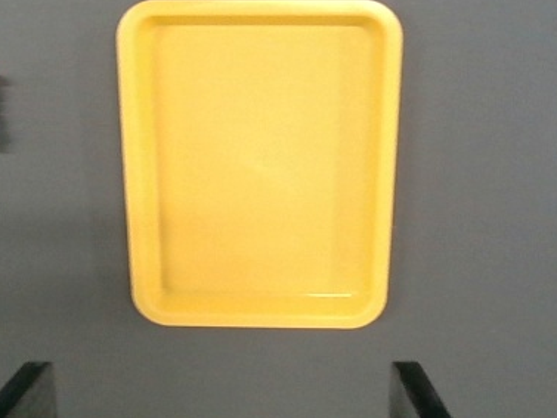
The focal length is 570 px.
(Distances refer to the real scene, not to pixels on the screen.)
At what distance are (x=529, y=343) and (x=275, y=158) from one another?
35.1cm

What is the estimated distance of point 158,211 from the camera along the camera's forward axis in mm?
603

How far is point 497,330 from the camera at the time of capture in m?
0.65

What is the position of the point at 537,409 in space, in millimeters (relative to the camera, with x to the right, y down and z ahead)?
(296, 230, 678)

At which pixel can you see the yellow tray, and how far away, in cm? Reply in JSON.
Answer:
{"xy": [260, 8], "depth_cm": 52.2}

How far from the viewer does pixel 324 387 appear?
0.67 metres

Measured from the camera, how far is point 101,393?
0.67 meters

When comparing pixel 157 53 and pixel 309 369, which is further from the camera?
pixel 309 369

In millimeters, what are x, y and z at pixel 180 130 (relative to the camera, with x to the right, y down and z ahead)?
(-100, -80, 578)

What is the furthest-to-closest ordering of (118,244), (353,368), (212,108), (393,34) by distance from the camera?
1. (353,368)
2. (118,244)
3. (212,108)
4. (393,34)

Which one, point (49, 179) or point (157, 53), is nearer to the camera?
point (157, 53)

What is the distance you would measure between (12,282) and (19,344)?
78 mm

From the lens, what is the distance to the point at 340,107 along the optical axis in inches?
22.60

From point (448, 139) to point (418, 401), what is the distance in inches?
19.31

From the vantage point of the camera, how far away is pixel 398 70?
0.54 meters

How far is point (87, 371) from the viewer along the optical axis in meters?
0.66

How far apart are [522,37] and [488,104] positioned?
7.0 centimetres

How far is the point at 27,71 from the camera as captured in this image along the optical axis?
0.56 metres
